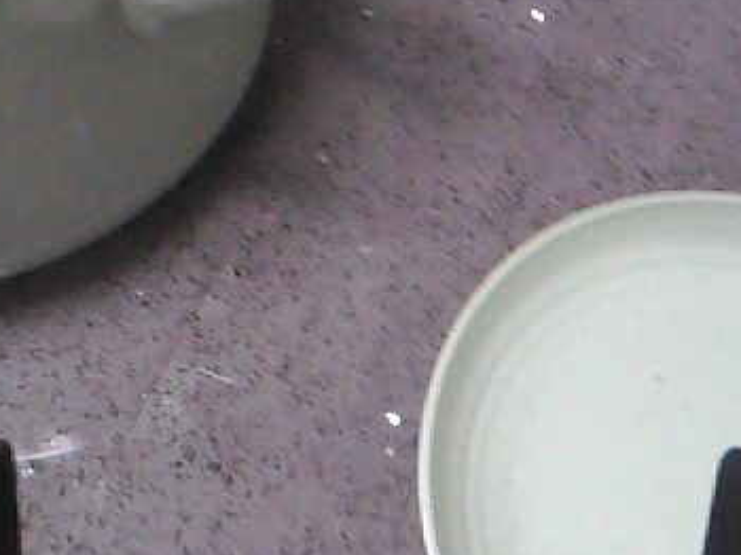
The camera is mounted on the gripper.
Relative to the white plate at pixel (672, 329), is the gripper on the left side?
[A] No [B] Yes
B
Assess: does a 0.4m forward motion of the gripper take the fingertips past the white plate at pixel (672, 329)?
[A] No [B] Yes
B
